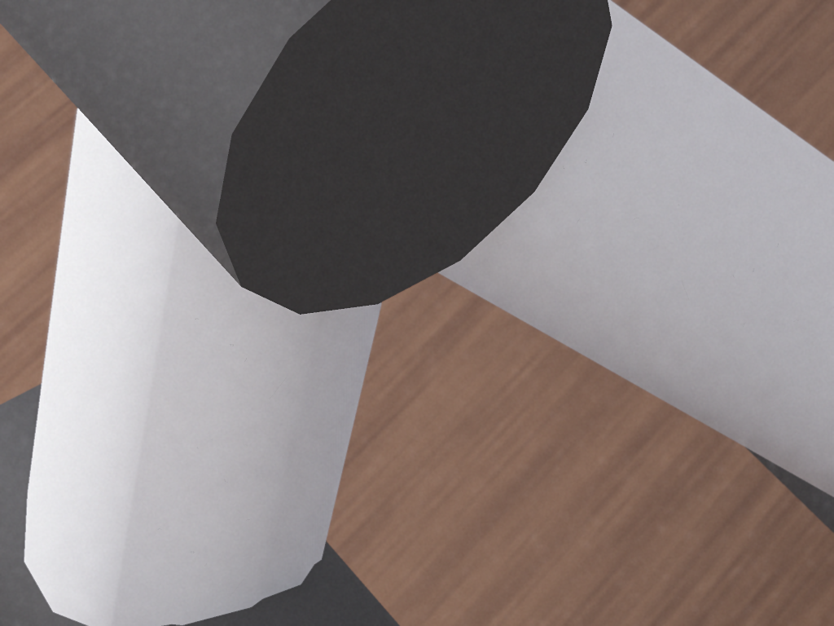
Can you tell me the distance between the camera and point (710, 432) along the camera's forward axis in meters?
0.92

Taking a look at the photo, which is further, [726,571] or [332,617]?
[726,571]

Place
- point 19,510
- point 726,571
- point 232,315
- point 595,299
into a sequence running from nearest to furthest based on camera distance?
point 232,315 < point 595,299 < point 19,510 < point 726,571

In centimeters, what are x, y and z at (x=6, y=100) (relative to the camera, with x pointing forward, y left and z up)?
(102.9, 15.8, 8.2)

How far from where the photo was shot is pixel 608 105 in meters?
0.62

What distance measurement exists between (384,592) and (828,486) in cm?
17.9

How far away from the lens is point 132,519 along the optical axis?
0.66 metres

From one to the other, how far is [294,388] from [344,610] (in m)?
0.09

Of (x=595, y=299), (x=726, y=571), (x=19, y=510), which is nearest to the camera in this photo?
(x=595, y=299)

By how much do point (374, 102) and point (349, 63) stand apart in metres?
0.01

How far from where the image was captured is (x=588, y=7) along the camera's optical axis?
0.58 metres

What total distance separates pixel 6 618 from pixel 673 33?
458 mm

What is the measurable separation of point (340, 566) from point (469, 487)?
19.1 cm

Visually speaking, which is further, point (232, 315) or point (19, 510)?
point (19, 510)

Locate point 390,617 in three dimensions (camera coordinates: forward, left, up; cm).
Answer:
(71.1, 0.7, -8.1)

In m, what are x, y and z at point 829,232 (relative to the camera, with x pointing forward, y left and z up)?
(0.685, -0.106, 0.021)

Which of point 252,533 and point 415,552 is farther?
point 415,552

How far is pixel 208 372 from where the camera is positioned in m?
0.62

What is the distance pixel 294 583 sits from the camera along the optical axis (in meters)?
0.69

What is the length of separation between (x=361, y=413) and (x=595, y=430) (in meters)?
0.08

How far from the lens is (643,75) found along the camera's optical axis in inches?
24.96

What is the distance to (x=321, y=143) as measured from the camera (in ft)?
1.81

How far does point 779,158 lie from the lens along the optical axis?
0.68 metres
